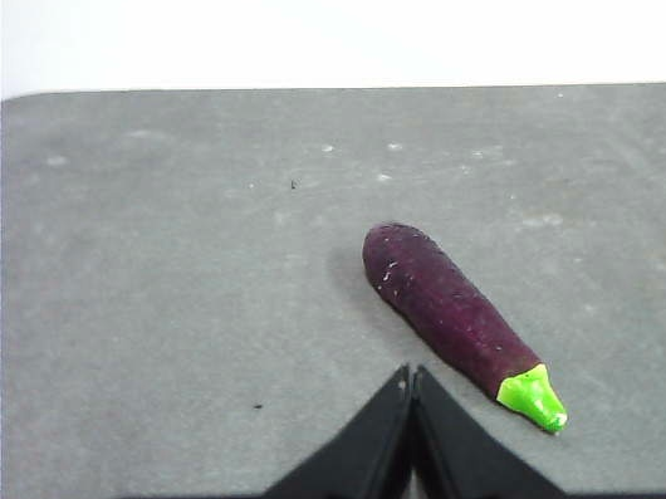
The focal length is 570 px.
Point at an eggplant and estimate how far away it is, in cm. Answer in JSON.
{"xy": [451, 316], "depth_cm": 28.5}
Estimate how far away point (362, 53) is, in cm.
67.1
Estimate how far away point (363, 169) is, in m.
0.494
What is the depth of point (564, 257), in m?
0.382
